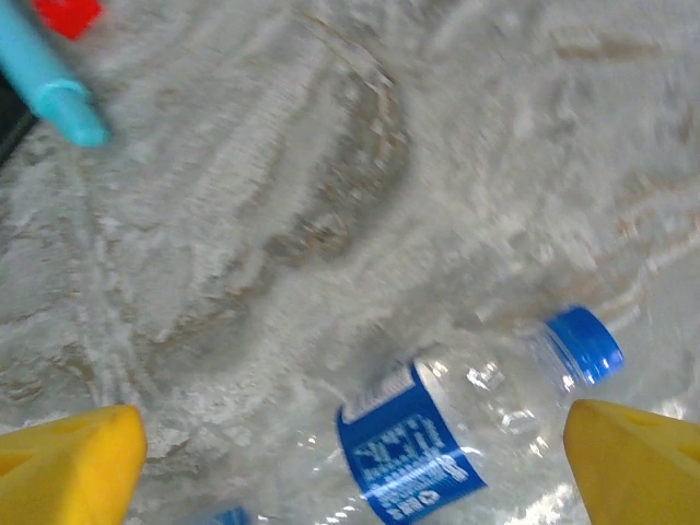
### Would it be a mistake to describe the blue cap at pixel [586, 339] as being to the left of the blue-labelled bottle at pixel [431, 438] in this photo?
yes

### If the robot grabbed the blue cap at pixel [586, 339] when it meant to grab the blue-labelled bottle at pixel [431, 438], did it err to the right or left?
right

